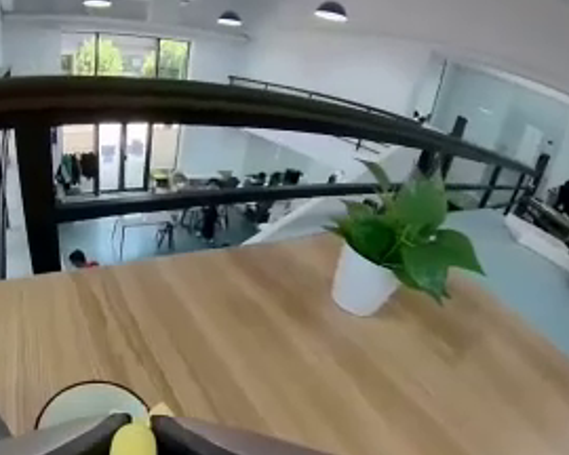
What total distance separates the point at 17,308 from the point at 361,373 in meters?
0.46

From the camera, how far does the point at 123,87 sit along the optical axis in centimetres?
46.3

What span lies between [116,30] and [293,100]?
7051 mm

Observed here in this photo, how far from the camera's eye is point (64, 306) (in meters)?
0.33

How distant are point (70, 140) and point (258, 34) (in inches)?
195.63

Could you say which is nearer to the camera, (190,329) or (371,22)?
(190,329)

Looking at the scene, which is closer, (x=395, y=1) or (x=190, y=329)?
(x=190, y=329)

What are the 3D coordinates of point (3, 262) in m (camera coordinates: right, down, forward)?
(-1.048, 0.121, 0.887)

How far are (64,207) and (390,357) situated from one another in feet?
1.95

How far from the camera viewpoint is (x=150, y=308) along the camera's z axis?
0.39 meters

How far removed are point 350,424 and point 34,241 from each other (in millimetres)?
585

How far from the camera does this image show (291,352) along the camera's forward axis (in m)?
0.41

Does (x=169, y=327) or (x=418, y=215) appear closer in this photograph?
(x=169, y=327)

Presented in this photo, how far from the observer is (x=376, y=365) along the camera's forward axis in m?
0.44

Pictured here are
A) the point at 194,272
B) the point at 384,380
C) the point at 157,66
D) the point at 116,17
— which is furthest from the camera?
the point at 157,66

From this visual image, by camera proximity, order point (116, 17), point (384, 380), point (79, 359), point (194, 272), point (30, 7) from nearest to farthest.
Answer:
point (79, 359), point (384, 380), point (194, 272), point (30, 7), point (116, 17)

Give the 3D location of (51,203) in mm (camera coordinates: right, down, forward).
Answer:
(-402, -53, 462)

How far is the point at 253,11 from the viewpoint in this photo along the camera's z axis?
23.071ft

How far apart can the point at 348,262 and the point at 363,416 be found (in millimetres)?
216

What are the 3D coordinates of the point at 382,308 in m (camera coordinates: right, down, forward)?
(0.172, 0.133, 0.573)

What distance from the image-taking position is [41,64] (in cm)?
490.3

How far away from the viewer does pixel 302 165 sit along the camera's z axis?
7594 mm

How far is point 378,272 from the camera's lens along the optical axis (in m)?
0.47
